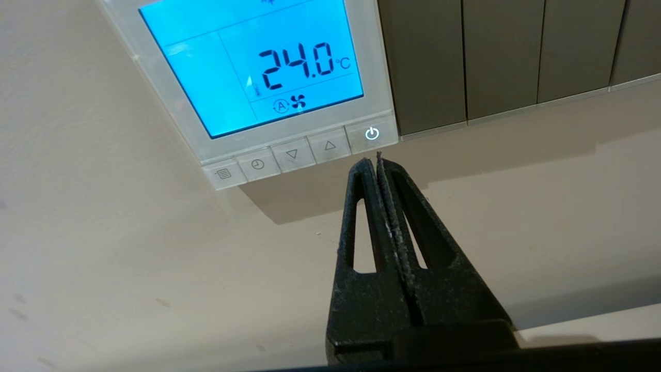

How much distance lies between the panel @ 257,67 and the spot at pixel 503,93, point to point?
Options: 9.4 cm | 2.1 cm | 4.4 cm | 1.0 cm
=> 9.4 cm
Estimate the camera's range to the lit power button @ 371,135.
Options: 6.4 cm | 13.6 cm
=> 13.6 cm
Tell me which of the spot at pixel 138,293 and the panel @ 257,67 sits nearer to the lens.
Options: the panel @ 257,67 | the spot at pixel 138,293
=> the panel @ 257,67
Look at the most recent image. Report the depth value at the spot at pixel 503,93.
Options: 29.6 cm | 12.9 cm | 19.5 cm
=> 12.9 cm
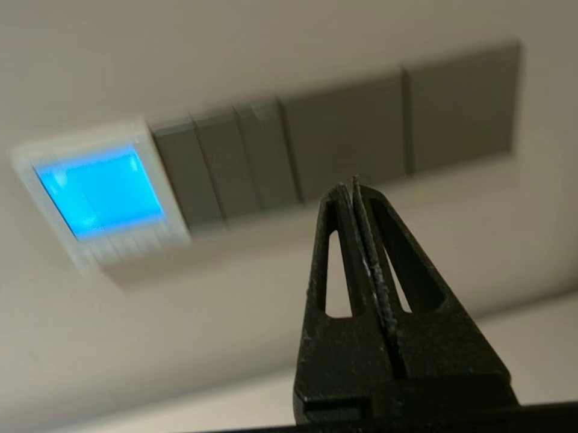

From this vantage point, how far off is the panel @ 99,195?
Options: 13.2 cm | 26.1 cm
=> 26.1 cm
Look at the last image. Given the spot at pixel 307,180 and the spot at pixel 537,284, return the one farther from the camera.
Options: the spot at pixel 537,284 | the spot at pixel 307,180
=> the spot at pixel 537,284
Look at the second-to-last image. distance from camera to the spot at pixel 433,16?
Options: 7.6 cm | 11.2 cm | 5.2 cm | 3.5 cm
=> 11.2 cm
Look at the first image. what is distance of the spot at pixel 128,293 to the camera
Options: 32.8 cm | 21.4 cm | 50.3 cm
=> 21.4 cm
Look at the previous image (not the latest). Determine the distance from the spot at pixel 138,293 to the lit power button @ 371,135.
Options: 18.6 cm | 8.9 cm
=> 18.6 cm
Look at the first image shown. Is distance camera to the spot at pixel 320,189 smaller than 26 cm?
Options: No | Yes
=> Yes
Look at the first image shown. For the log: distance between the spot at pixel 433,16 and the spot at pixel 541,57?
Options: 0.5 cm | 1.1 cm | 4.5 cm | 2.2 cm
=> 4.5 cm
